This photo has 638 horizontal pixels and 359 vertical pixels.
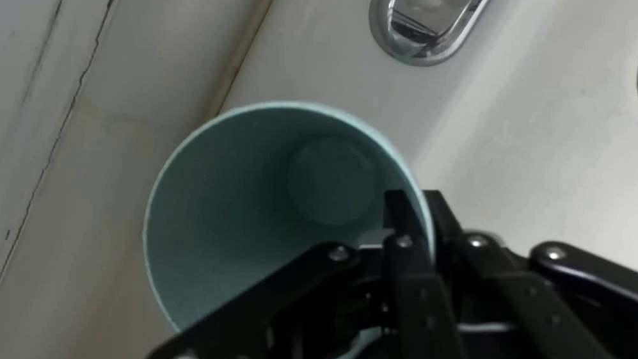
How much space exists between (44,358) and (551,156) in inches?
17.56

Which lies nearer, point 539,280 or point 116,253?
point 539,280

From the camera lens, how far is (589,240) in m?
0.451

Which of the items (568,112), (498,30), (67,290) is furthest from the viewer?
(568,112)

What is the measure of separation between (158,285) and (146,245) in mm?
15

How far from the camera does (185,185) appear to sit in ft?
0.551

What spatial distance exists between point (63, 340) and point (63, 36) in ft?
0.679

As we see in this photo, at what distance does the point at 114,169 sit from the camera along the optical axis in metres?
0.255

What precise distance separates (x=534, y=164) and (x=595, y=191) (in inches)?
2.47

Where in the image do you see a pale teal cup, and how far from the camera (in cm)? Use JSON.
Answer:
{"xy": [237, 201], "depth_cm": 21.3}

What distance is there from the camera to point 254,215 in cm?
23.1

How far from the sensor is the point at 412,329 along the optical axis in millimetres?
86

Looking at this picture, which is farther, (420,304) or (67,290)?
(67,290)

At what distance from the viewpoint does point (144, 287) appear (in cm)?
33.0

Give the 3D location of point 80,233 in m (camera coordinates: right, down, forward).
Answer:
(-0.132, 0.030, 0.265)

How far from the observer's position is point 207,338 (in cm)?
9.2

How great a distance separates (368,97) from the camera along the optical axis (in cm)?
27.8

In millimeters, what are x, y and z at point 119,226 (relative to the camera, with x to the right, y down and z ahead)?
(-119, 28, 286)
